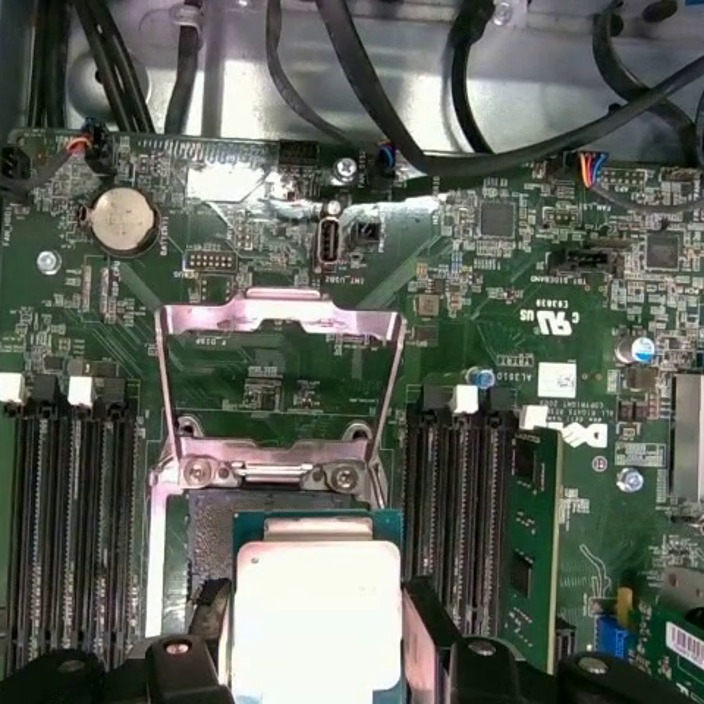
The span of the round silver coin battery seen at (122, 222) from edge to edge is 0.8 inches.
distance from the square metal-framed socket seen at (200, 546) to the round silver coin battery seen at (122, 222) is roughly 4.1 inches
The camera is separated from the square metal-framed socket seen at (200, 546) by 7.2 inches.
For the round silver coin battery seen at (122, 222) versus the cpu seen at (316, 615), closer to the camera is the cpu.
